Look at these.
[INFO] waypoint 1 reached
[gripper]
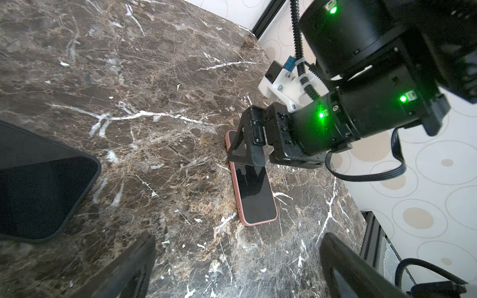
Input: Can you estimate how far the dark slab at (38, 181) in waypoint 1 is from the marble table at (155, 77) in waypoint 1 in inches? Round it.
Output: 7
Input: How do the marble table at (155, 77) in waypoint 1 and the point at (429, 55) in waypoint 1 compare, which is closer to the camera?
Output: point at (429, 55) in waypoint 1
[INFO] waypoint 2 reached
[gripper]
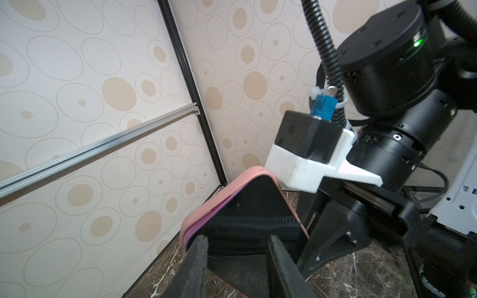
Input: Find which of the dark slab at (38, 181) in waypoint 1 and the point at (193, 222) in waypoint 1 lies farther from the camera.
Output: point at (193, 222) in waypoint 1
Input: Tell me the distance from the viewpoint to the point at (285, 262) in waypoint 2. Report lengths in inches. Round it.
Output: 3
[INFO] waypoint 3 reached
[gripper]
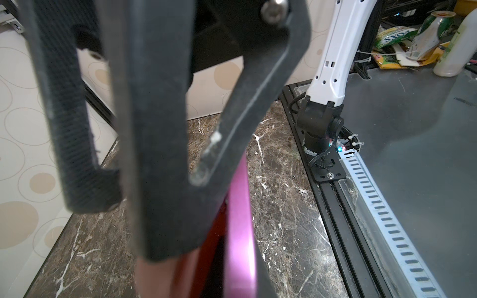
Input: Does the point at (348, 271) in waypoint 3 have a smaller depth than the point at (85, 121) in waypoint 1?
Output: No
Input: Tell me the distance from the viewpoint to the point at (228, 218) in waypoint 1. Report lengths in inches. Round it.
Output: 9
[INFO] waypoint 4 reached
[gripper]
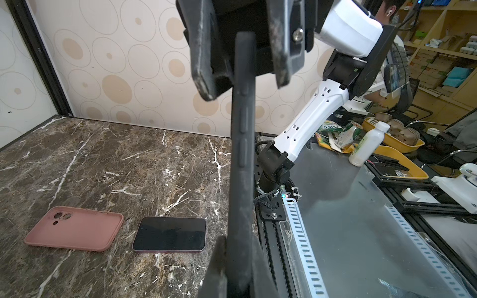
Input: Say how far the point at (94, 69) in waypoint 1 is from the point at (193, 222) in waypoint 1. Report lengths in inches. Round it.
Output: 9
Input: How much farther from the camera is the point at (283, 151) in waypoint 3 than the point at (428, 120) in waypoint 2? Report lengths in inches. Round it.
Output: 13
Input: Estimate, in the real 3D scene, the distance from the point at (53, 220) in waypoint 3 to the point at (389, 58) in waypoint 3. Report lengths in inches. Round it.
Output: 48
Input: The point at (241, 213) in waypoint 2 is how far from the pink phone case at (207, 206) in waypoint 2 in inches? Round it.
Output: 1
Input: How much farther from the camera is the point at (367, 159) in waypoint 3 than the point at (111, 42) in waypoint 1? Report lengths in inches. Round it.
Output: 6
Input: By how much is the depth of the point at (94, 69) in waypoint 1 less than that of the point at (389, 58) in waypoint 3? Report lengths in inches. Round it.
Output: 15
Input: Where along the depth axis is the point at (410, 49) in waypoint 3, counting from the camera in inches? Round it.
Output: 22
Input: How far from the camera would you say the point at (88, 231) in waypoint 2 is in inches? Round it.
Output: 20
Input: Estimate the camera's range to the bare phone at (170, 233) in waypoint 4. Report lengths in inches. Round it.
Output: 15
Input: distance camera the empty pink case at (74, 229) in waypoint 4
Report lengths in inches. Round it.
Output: 14
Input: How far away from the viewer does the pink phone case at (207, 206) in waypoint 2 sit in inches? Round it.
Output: 4
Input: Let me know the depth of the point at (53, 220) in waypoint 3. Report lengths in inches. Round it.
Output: 20
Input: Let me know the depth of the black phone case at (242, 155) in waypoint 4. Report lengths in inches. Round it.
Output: 3
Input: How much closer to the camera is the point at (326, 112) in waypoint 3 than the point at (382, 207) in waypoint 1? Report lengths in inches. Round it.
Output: 7
